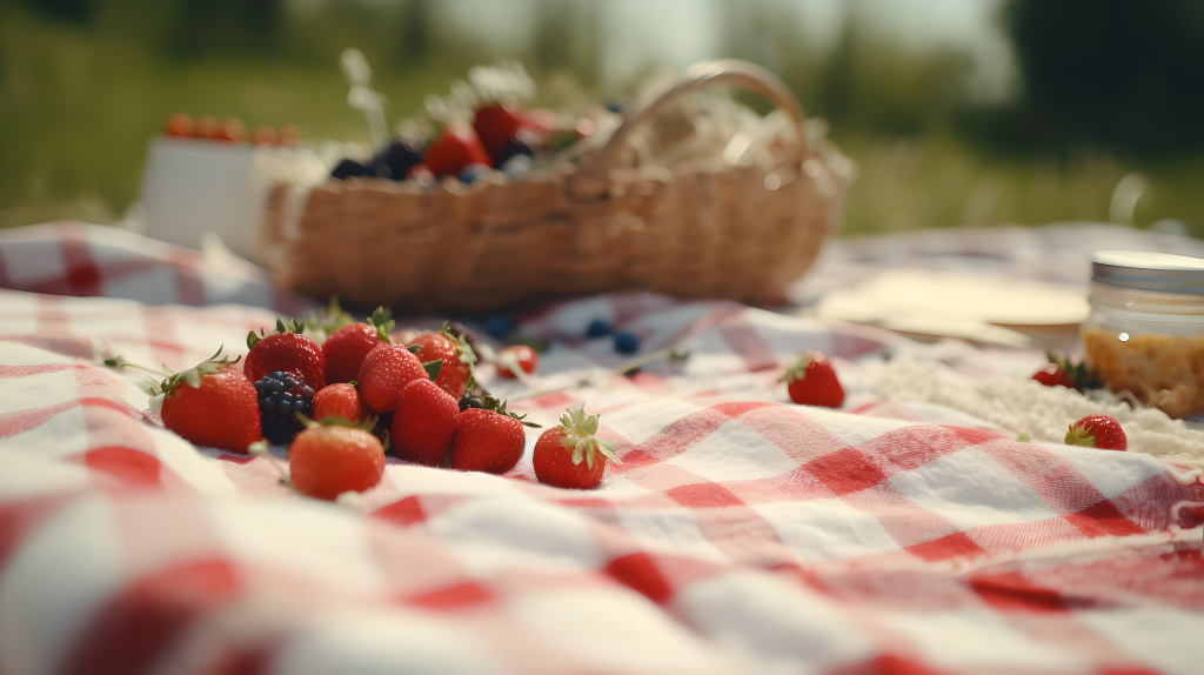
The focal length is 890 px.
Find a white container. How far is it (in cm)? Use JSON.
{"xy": [205, 193], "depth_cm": 61.1}
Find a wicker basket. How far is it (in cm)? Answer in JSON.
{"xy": [568, 224], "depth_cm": 53.1}
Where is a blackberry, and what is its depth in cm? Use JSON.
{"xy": [282, 406], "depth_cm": 30.9}
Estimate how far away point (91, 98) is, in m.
0.861
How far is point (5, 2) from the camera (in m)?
0.803
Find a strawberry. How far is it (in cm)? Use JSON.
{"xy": [209, 406], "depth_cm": 30.3}
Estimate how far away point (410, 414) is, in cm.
31.3
